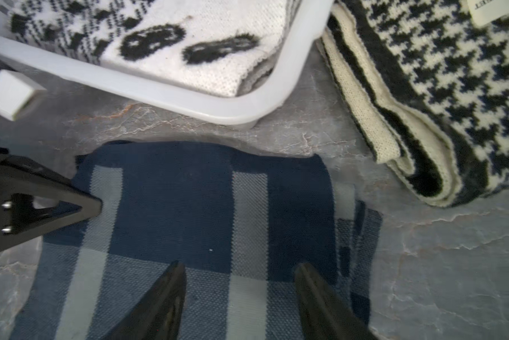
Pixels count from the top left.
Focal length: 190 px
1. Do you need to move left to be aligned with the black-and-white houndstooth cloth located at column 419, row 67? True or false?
false
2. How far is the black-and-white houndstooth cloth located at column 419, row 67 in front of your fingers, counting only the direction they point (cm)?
11.1
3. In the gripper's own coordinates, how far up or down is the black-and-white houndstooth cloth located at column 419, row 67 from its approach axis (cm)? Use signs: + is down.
-8.7
